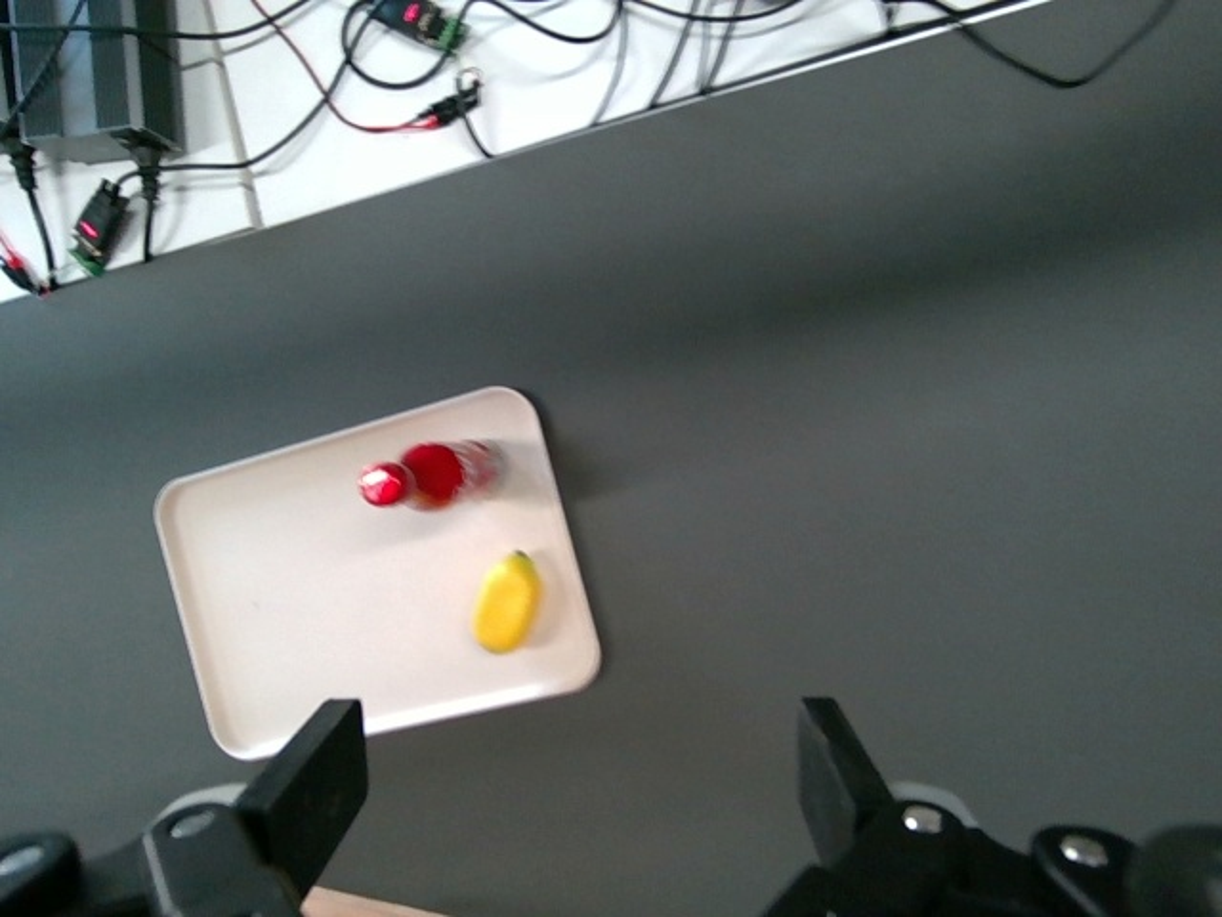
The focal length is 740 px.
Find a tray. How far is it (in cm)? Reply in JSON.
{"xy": [316, 597], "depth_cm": 65.4}
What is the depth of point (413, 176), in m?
0.636
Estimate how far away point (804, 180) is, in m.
0.593
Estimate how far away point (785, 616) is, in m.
0.605
